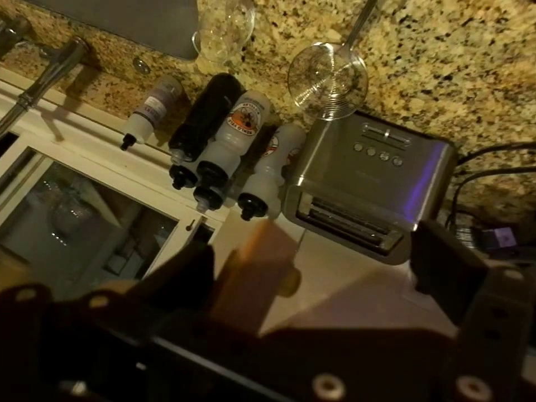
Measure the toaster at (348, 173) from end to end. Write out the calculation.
True size ≈ 25.2 cm
Opposite edges: (300, 153), (437, 211)
Size in pixels = √((437 - 300)² + (211 - 153)²) = 149 px
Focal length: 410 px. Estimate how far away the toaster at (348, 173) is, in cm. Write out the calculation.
Distance = focal length × true size / size in pixels = 410 × 25.2 / 149 = 69.3 cm
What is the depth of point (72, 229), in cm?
111.7
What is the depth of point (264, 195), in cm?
83.7
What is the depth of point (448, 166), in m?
0.726
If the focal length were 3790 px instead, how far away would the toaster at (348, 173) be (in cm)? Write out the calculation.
Distance = focal length × true size / size in pixels = 3790 × 25.2 / 149 = 641.0 cm
